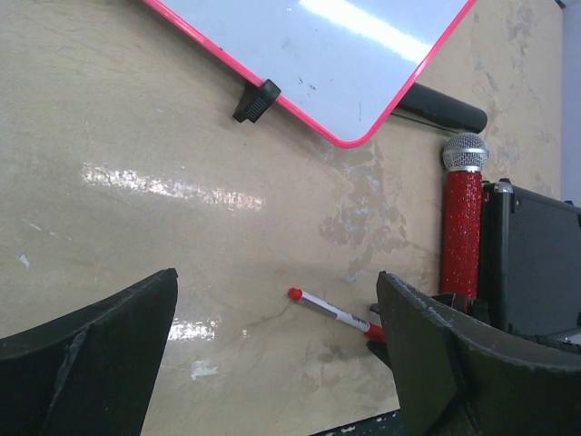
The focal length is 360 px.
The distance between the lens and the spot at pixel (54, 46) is 207 mm.
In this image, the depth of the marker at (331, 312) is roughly 330 mm.
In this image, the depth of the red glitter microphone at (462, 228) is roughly 414 mm.
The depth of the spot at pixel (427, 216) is 422 mm.
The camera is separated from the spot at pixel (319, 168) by 325 mm.
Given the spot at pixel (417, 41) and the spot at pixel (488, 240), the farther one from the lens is the spot at pixel (488, 240).
